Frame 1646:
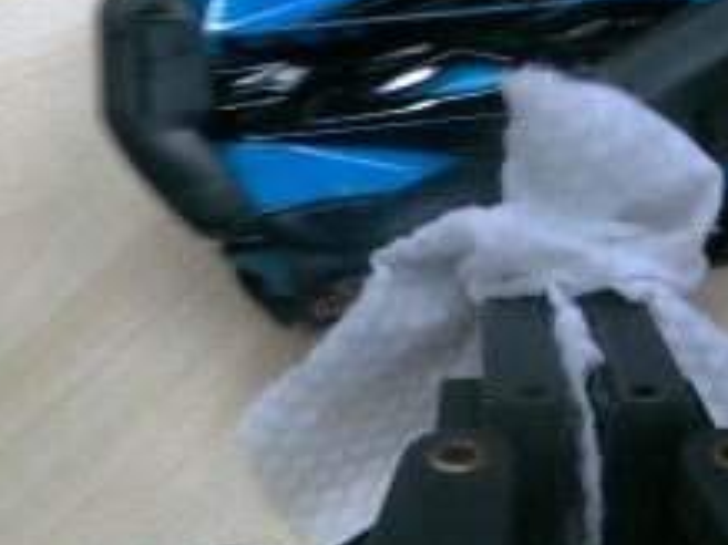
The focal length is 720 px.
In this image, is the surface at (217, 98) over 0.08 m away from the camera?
Yep
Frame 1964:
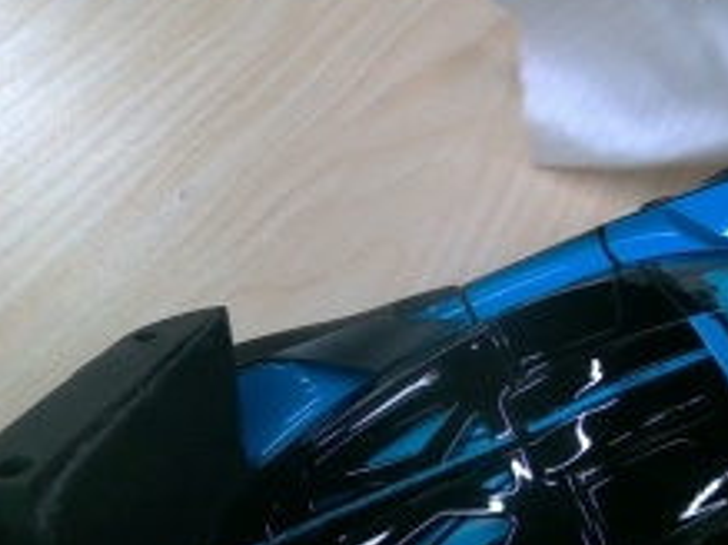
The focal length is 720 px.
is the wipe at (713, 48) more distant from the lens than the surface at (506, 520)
Yep
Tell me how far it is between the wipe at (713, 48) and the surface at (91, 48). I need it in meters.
Best guess: 0.148 m.
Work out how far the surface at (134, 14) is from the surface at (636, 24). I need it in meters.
0.129 m or so.
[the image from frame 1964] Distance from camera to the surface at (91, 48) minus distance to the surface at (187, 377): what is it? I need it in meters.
That's about 0.117 m.
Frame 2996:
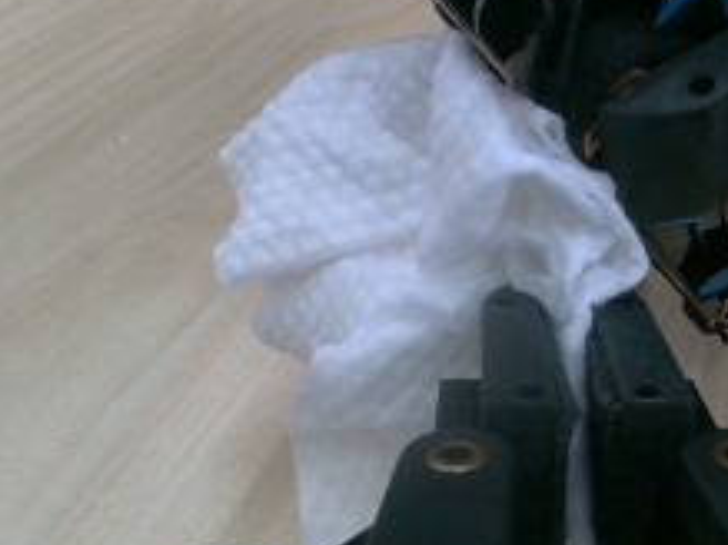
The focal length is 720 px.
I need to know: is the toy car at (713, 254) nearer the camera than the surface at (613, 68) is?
Nope
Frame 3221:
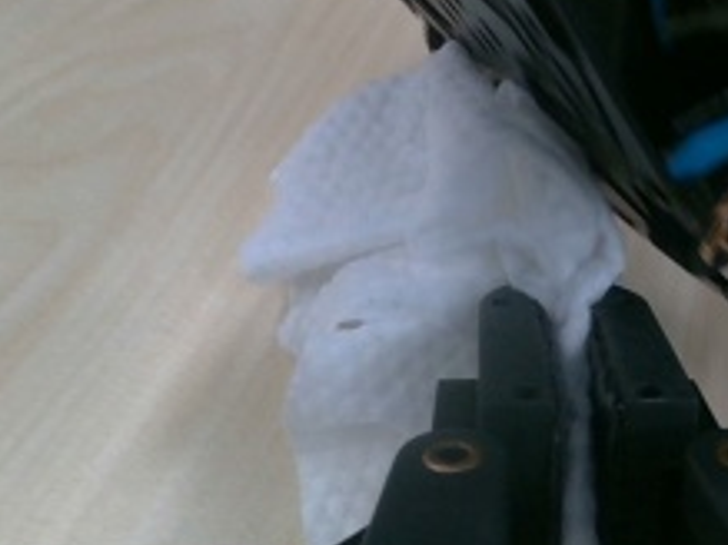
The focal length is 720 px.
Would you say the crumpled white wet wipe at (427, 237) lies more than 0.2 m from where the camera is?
Nope
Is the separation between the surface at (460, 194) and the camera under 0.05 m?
Nope
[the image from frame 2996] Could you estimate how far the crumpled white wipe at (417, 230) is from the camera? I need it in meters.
Roughly 0.109 m from the viewpoint.
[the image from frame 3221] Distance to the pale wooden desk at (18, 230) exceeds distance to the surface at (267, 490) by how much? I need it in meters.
About 0.029 m.
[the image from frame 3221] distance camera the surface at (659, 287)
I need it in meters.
About 0.157 m.
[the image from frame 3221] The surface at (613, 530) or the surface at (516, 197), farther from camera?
The surface at (516, 197), it's more distant.
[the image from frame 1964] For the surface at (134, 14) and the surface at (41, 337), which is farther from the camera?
The surface at (134, 14) is further away.
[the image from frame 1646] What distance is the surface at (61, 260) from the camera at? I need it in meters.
It's about 0.127 m away.
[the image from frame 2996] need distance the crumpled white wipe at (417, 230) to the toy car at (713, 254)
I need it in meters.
Approximately 0.070 m.
